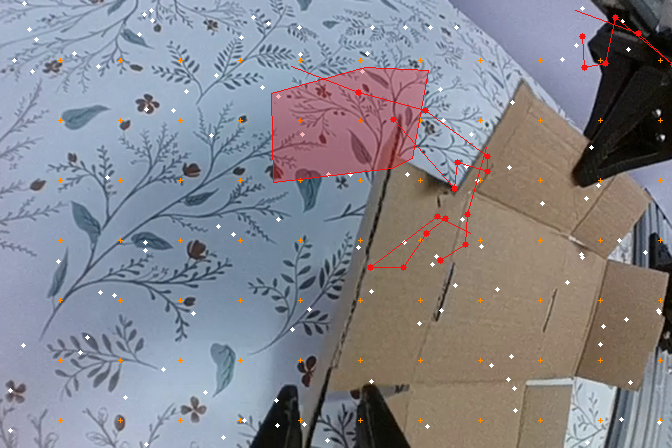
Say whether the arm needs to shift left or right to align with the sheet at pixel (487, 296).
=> right
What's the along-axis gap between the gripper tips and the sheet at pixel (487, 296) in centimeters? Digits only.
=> 9.4
